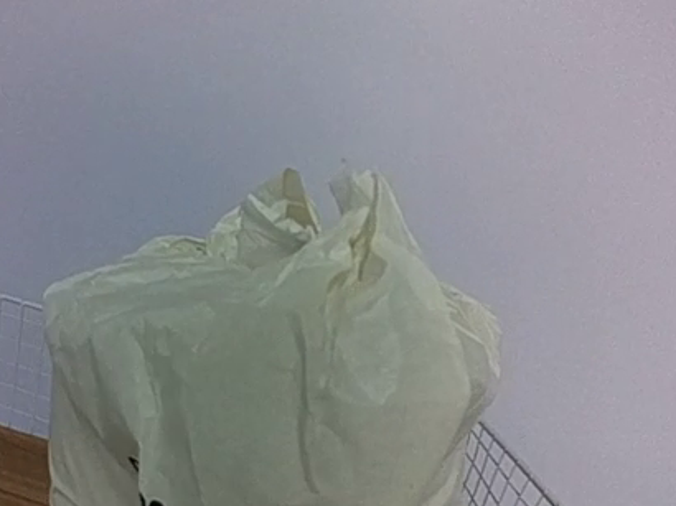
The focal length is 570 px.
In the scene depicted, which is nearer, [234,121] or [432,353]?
[432,353]

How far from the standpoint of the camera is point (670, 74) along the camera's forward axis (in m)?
0.483

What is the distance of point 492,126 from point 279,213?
1.393 ft

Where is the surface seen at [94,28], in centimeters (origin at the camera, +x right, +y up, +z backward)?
(-22.2, 21.7, -47.3)

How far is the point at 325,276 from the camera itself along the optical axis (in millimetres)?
76

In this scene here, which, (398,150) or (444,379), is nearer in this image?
(444,379)

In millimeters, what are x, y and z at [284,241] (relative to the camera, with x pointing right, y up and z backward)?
(-9, 2, -95)

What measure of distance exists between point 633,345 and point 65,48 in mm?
616

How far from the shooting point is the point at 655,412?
511 millimetres

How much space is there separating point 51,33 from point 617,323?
60.8cm

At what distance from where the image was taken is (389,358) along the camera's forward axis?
69mm

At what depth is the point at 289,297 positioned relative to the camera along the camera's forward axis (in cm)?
7.2

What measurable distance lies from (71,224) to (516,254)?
1.339 ft

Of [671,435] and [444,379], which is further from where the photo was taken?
[671,435]

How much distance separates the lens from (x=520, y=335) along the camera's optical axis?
19.69 inches

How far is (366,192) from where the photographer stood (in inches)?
3.73

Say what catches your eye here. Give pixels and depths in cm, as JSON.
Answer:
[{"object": "roll", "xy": [271, 419], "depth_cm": 6.6}]

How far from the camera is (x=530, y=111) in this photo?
19.15 inches
